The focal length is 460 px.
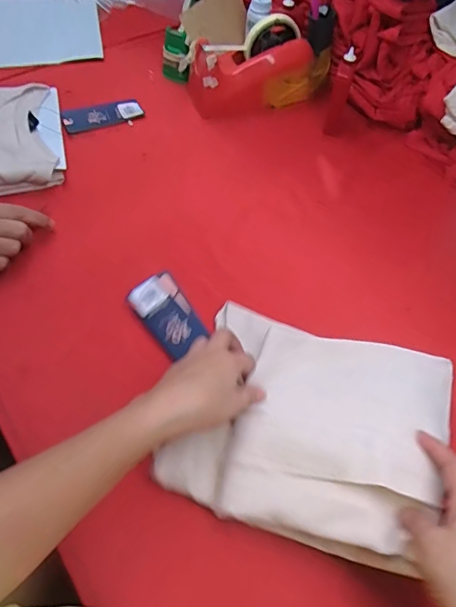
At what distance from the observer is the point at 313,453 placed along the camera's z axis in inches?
16.21

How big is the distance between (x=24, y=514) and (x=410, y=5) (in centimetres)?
74.3

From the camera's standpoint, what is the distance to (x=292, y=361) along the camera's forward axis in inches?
18.49

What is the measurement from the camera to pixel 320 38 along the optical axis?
72.4 cm

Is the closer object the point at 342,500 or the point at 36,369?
the point at 342,500

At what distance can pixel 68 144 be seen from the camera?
0.655 metres

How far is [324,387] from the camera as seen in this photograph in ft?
1.485

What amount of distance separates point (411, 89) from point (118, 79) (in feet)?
1.520

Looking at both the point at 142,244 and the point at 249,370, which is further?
the point at 142,244

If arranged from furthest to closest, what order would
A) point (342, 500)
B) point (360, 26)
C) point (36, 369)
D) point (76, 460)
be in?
point (360, 26) → point (36, 369) → point (342, 500) → point (76, 460)

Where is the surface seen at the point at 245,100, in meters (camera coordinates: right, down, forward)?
(0.027, -0.318, 0.720)

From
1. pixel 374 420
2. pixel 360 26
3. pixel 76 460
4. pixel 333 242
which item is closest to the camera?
pixel 76 460

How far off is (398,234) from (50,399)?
0.476 metres

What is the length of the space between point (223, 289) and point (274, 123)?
1.071 feet

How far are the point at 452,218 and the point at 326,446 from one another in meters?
0.400

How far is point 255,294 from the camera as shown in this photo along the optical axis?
56.7 centimetres

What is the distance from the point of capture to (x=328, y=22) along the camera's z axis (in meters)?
0.707

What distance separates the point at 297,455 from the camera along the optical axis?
0.411 m

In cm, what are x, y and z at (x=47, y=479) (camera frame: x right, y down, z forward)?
(-13.2, 12.8, 33.5)

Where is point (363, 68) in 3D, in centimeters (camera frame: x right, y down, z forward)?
(20.8, -36.3, 70.8)

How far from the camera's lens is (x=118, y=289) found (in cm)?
53.1

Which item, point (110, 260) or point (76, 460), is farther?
point (110, 260)

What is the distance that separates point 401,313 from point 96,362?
0.364 meters
